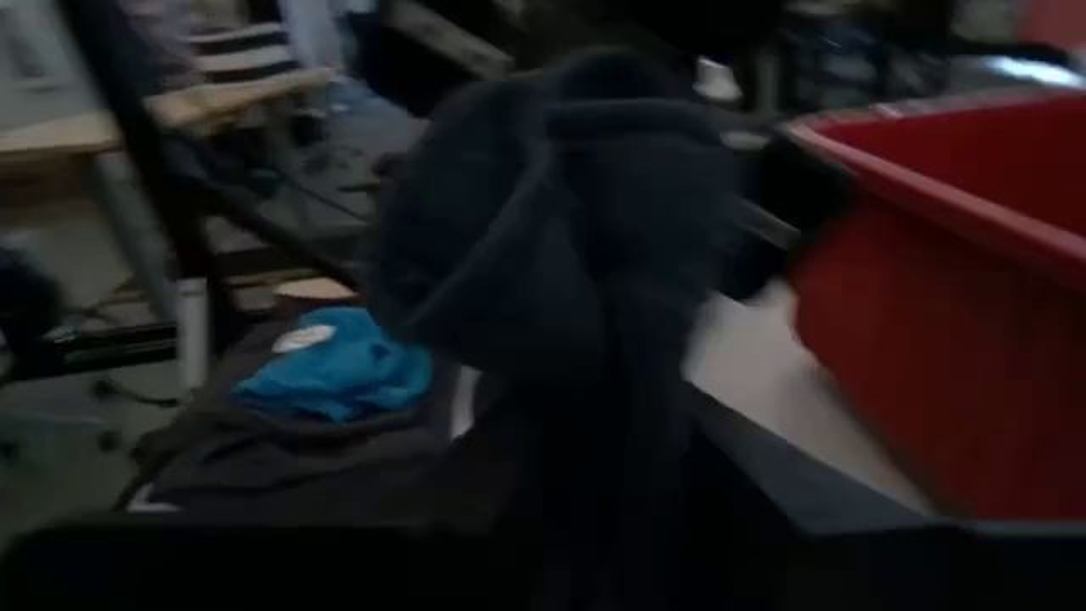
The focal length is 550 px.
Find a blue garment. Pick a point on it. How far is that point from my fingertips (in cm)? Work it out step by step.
Where the fingertips would meet: pixel (597, 401), depth: about 10.9 cm
Blue garment: pixel (357, 374), depth: about 49.4 cm
Ahead = object depth - fingertip depth = 49.4 - 10.9 = 38.5 cm
Right of the fingertips: about -17.9 cm
Down from the fingertips: about 4.1 cm
Straight-line distance = sqrt(ahead^2 + right^2 + down^2) = sqrt(38.5^2 + (-17.9)^2 + 4.1^2) = 42.7 cm
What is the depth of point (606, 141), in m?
0.087
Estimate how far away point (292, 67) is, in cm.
274.4
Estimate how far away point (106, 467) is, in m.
1.660
